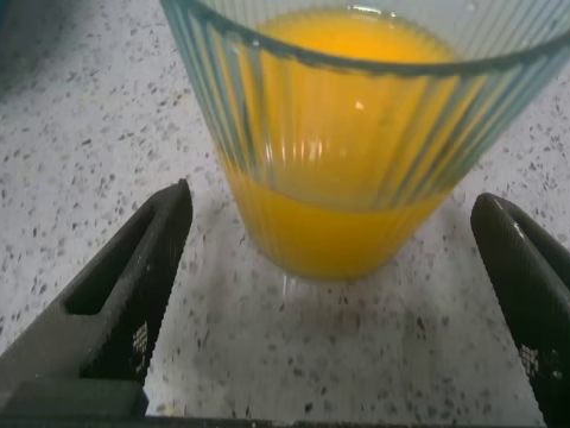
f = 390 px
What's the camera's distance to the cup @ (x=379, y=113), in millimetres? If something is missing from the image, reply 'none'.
Approx. 57 mm.

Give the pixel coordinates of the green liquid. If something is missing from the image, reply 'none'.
none

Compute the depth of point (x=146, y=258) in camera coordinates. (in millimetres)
Approx. 93 mm.

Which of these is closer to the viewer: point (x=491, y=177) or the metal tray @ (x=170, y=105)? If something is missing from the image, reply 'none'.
none

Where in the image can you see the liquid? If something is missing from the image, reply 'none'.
(x=336, y=214)

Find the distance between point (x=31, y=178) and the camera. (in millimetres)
Approx. 168 mm.

